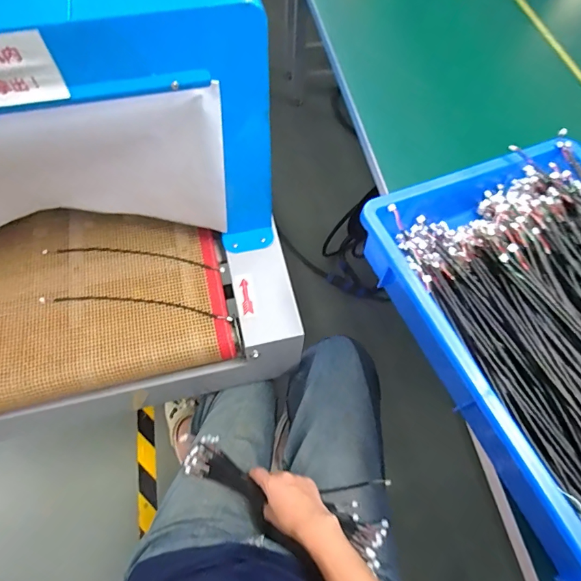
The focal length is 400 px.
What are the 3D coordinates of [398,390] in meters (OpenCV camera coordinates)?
(0.307, 0.286, 1.152)

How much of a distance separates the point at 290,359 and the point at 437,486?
2.117 feet

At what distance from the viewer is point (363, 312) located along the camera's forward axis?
123.6cm

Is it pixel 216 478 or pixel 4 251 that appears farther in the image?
pixel 4 251

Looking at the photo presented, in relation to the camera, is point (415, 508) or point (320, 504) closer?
point (320, 504)

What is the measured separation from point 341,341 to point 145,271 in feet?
1.059

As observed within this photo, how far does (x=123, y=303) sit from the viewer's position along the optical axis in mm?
591

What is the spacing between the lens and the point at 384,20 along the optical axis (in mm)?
1176

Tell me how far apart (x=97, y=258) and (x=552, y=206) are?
613 mm

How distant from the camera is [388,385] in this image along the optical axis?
117.0 centimetres

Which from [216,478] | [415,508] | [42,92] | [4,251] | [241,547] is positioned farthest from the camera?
[415,508]

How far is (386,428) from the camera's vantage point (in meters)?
1.142

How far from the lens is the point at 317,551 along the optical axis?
1.438 ft

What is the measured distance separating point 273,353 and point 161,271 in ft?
0.697

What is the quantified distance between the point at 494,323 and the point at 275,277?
0.311m

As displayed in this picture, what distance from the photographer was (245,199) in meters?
0.569

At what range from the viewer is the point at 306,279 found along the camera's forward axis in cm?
127.3

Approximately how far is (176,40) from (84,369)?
16.72 inches

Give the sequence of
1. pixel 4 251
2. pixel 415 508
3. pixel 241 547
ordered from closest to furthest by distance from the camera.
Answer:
pixel 241 547, pixel 4 251, pixel 415 508

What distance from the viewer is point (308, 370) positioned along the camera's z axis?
26.26 inches

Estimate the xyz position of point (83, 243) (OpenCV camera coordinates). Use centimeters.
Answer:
(-32.8, -7.4, 63.7)

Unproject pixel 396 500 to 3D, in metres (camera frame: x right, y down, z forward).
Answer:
(0.276, 0.544, 1.049)

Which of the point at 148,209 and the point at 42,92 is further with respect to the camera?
the point at 148,209
